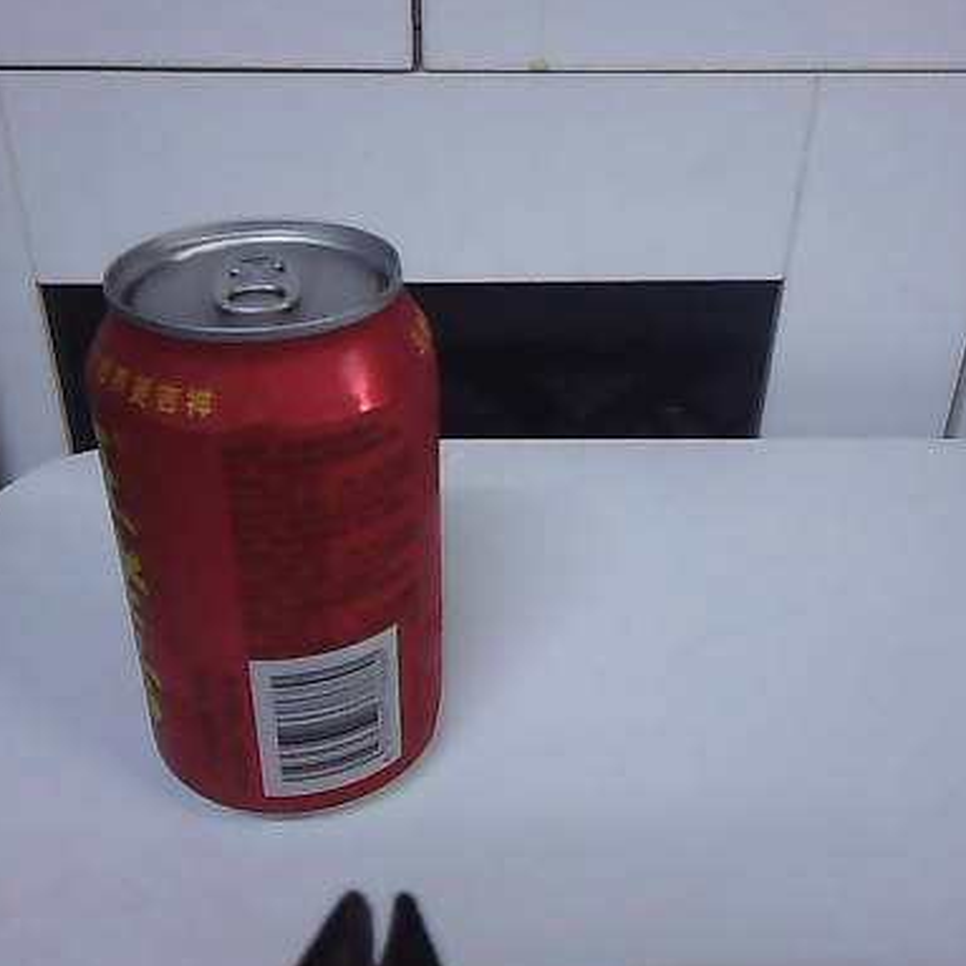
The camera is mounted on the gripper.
[request] Left of the end effector or right of it, where's the can at pixel <268, 520>?
[reply] left
[request] How much farther forward along the gripper's pointing direction is the can at pixel <268, 520> than the fingertips in mm?
[reply] 106
